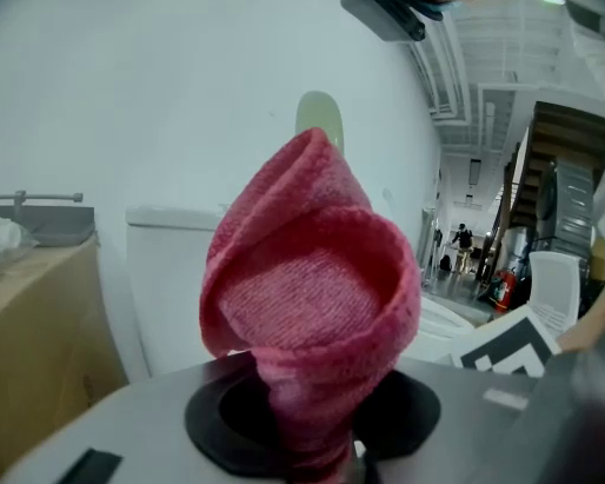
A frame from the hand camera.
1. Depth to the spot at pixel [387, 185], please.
1108mm
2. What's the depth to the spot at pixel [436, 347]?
570mm
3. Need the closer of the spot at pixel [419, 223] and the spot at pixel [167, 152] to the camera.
the spot at pixel [167, 152]
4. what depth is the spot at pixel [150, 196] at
333mm
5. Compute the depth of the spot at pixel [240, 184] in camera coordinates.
484mm
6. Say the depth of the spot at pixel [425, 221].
2085mm
